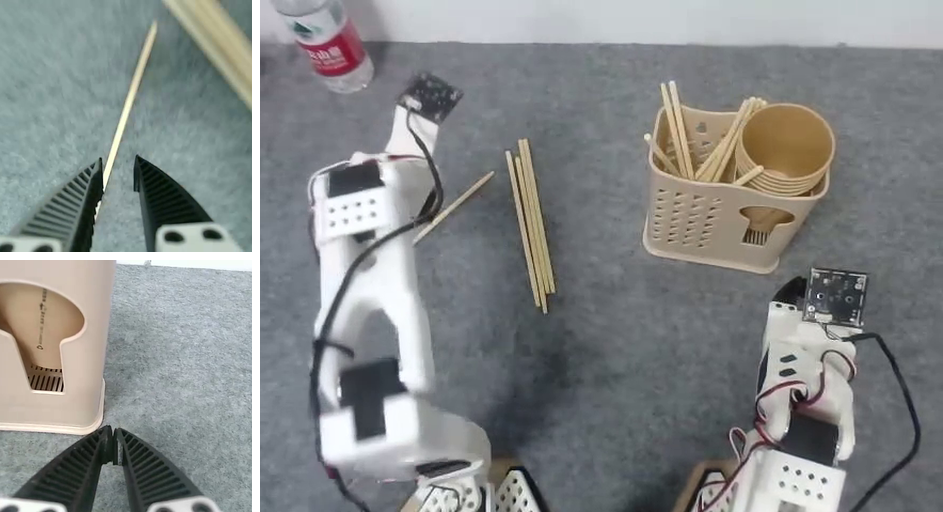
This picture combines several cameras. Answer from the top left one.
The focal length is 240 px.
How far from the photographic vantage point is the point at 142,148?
191mm

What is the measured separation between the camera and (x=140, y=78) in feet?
0.61

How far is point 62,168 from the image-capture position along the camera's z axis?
213 millimetres

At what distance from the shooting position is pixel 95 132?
201 millimetres

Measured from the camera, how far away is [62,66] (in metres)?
0.20

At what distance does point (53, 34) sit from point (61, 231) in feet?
0.54

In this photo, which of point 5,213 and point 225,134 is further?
point 5,213

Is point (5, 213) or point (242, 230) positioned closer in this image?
point (242, 230)

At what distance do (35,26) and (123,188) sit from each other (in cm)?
15.3

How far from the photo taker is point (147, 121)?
0.620 feet

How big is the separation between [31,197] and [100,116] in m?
0.11

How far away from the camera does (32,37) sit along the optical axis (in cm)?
20.1

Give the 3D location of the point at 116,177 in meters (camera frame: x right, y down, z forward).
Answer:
(-0.008, 0.042, 0.195)

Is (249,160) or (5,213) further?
(5,213)

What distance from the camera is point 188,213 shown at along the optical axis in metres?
0.09

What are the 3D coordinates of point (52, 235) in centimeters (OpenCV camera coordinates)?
(-2.4, 3.5, 7.7)

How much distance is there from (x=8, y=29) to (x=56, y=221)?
189 millimetres

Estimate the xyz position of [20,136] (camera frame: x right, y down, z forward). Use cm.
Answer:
(-9.7, 1.0, 22.0)

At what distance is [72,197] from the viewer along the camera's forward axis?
95mm

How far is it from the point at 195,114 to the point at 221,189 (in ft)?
0.19

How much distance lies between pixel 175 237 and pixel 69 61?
0.16 m
